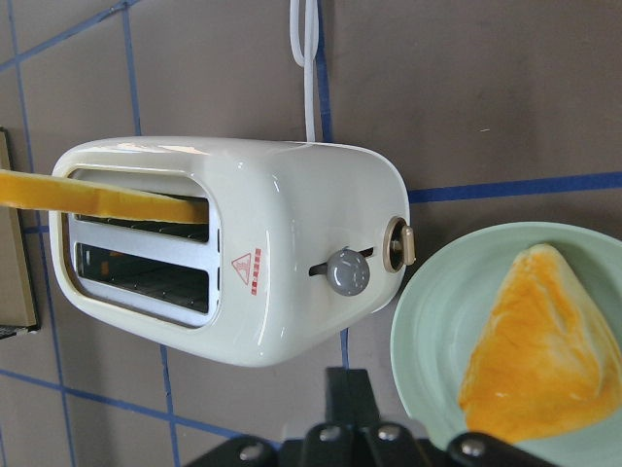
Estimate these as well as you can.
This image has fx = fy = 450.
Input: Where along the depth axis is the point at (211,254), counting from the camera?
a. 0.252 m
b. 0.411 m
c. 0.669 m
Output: a. 0.252 m
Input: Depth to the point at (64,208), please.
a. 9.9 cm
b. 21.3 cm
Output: b. 21.3 cm
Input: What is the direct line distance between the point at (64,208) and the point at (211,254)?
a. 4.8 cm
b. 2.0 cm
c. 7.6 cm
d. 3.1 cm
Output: c. 7.6 cm
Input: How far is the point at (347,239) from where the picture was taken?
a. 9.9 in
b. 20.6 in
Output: a. 9.9 in
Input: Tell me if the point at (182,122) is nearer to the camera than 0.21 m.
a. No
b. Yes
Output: a. No
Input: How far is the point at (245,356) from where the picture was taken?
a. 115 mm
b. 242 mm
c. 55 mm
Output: b. 242 mm
